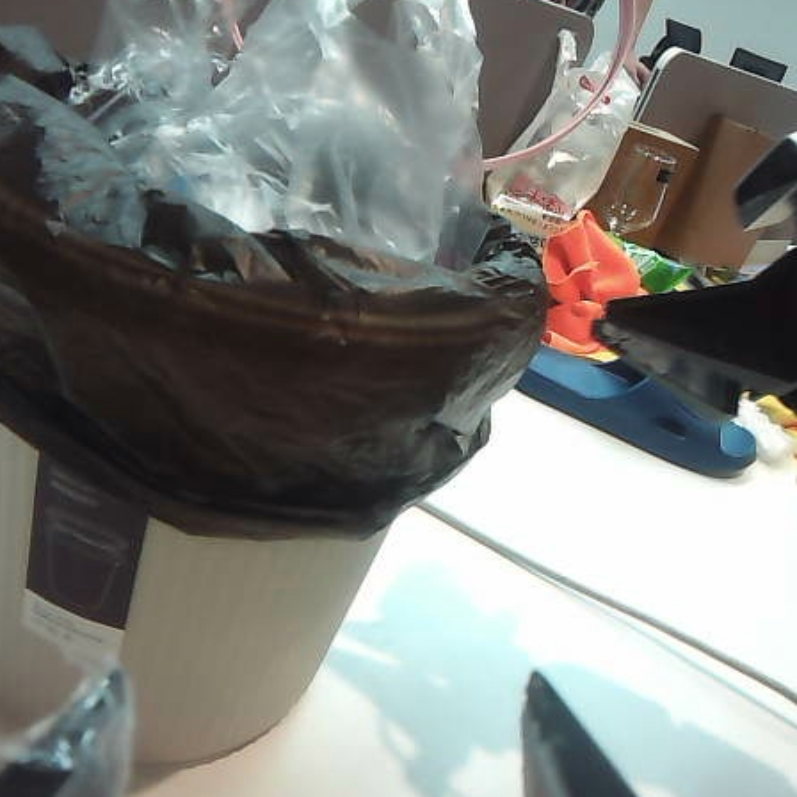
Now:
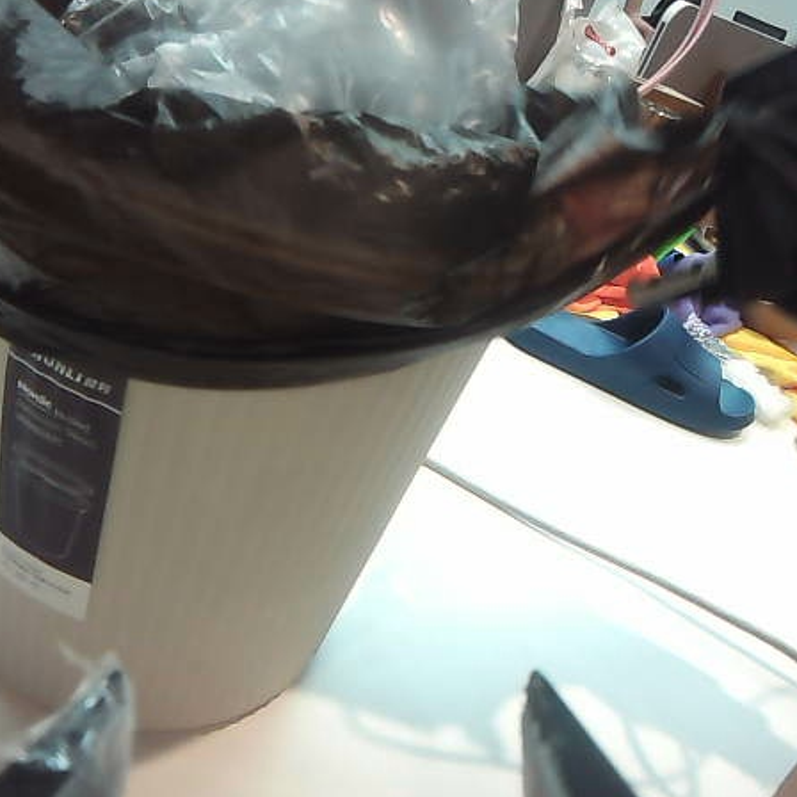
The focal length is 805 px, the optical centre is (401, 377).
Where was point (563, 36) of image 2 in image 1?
[557, 87]
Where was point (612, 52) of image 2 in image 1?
[607, 100]
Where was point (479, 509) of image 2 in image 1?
[479, 554]
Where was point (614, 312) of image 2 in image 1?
[614, 353]
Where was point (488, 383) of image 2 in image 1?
hidden
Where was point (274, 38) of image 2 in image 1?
[272, 125]
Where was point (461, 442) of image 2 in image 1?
[462, 486]
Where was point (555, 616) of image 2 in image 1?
[555, 661]
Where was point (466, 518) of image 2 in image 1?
[467, 563]
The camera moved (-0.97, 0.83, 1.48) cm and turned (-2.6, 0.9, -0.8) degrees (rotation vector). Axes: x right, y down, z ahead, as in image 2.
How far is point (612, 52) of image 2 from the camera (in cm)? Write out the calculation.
In image 1: (607, 100)
Lens distortion: small
Without the rotation = (607, 100) rotated by (2.6, -0.9, 0.8) degrees = (601, 63)
Shift in x = 601 - 612 = -11 px
Pixels from centre = 601 - 401 = 200 px
Depth = (focal length * move right - pixels from centre * move ahead) / shift = (805 * (-0.97) - 200 * 1.48) / (-11) = (-780.85 - 296) / (-11) = -1076.85 / (-11) = 97.9 cm
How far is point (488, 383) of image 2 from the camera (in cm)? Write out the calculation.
In image 1: hidden, so can't triangulate
Estimated depth: about 74.7 cm
